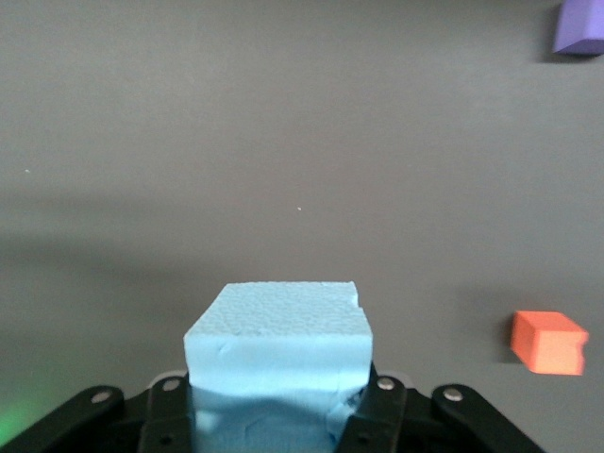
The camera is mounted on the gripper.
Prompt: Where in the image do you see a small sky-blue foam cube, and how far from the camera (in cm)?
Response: (276,354), 10.6 cm

